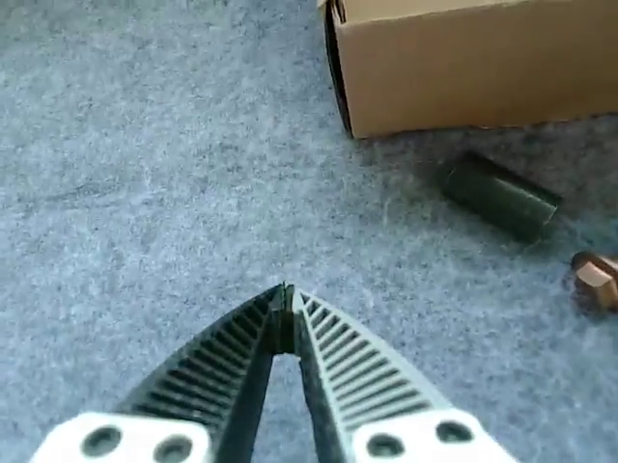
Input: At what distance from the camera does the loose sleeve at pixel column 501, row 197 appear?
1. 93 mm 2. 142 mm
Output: 2.
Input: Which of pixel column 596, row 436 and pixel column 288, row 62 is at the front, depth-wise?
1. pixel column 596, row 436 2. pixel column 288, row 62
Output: 1.
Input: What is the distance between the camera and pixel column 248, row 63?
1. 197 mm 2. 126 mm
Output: 1.
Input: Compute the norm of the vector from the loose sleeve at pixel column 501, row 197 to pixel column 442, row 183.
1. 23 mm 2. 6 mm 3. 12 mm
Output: 1.
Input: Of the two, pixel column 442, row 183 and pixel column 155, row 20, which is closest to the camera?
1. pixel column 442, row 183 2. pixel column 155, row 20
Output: 1.
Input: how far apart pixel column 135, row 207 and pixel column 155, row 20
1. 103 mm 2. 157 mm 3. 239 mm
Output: 1.
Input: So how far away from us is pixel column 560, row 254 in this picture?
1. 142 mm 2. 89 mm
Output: 1.
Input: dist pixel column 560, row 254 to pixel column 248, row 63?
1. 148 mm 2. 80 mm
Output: 1.
